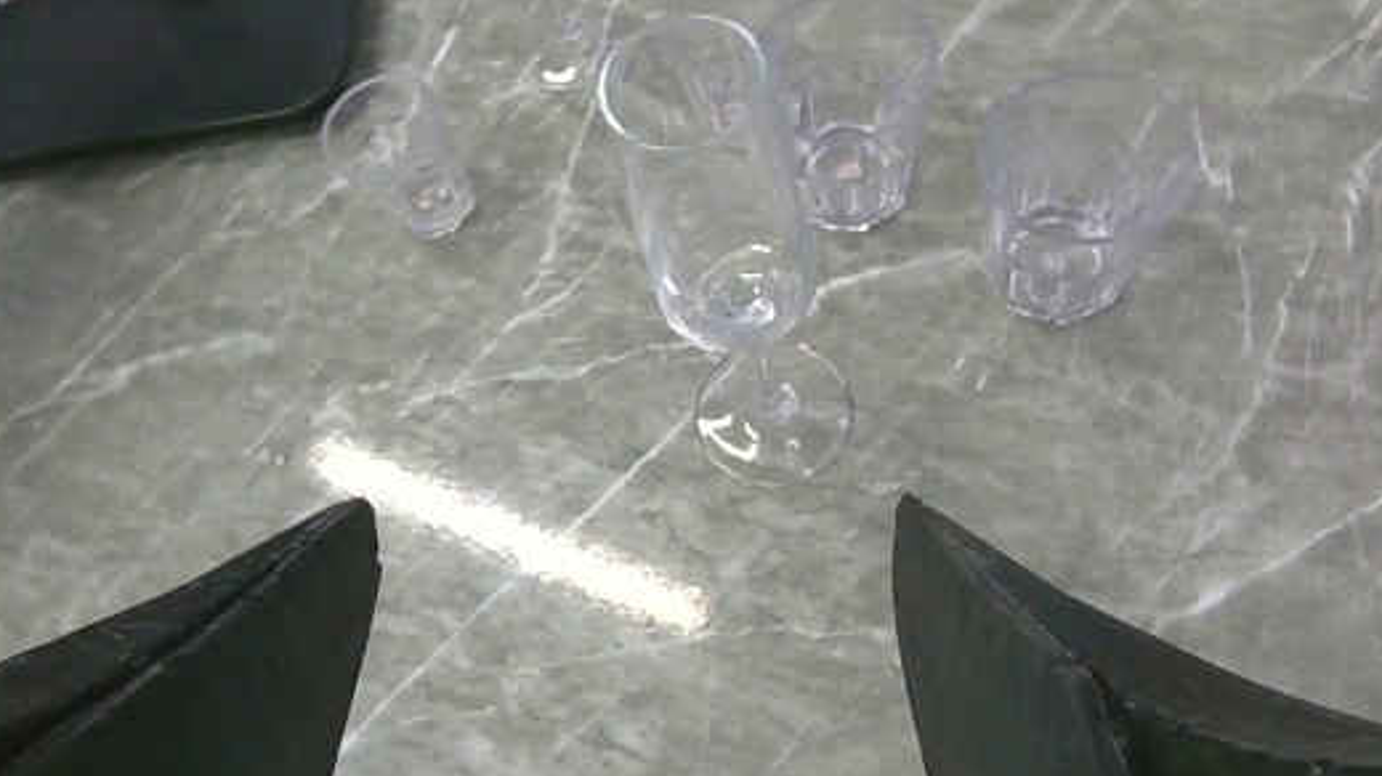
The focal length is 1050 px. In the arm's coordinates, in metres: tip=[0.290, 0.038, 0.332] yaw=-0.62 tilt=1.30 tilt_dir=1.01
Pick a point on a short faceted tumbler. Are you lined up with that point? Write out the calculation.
Short faceted tumbler: at (1085, 155)
Going straight down, the gripper lands at: (807, 746)
Error right in the image ~ 0.151 m
Error up in the image ~ 0.277 m
Image right, in the arm's axes = (cos(yaw), sin(yaw)) = (cos(-0.62), sin(-0.62)) = (0.814, -0.581)
Image up, in the arm's axes = (-sin(yaw), cos(yaw)) = (0.581, 0.814)
Move = error right * image right + error up * image up = 0.151 * (0.814, -0.581) + 0.277 * (0.581, 0.814) = (0.284, 0.138) m
Goal = tip + move = (0.290, 0.038) + (0.284, 0.138) = (0.574, 0.176) m
Distance to move = sqrt(0.284**2 + 0.138**2) = 0.316 m
Lined up (within 0.02 m)? 0.316 >= 0.02, so no
